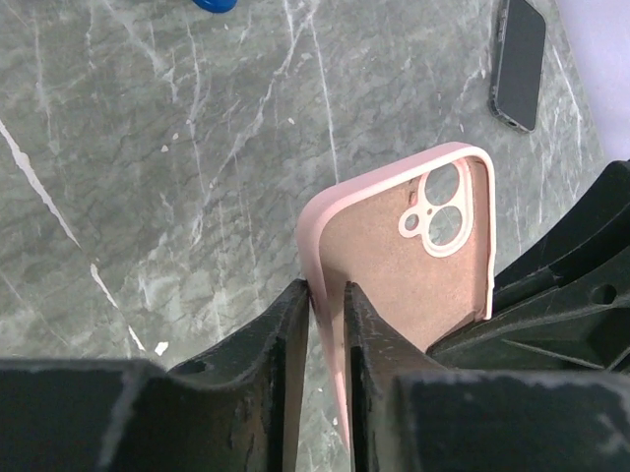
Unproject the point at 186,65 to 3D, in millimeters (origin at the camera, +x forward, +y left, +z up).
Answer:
(279, 82, 110)

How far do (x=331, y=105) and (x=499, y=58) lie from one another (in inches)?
9.02

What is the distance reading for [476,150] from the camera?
5.59 inches

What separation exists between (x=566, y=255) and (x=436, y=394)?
177 mm

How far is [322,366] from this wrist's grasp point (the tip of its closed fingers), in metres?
0.18

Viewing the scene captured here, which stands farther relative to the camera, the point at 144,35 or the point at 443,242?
the point at 144,35

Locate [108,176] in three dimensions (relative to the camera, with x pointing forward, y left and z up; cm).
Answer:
(25.3, 11.8, 3.4)

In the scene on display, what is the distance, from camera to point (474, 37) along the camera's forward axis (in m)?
0.43

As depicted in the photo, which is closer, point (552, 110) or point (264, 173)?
point (264, 173)

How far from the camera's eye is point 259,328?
0.326 feet

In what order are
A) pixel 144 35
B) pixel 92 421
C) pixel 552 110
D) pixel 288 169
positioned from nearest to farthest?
pixel 92 421
pixel 144 35
pixel 288 169
pixel 552 110

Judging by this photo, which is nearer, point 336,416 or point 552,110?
point 336,416

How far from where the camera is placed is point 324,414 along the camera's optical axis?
1.028 ft

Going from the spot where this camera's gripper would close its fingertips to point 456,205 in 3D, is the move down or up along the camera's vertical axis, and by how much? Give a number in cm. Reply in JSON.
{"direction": "up", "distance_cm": 3.0}

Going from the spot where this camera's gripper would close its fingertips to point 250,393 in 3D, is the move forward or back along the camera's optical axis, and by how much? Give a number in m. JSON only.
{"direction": "back", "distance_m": 0.090}

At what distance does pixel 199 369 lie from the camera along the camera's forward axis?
0.247 ft

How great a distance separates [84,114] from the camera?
0.817 ft

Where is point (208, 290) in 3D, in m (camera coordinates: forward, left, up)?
(0.277, 0.068, -0.035)

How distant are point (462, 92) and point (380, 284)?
1.070 ft

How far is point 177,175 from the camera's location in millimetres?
272

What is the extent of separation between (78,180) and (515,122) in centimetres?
40.9

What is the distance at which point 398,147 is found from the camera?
0.37 meters

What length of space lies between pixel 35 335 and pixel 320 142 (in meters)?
0.22

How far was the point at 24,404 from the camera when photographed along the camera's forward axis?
3.4 cm

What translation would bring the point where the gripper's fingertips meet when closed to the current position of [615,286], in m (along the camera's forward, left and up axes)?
(0.008, -0.113, -0.001)

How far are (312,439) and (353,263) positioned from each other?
21.2 centimetres

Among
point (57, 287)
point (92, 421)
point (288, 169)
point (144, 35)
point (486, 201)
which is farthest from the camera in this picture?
point (288, 169)
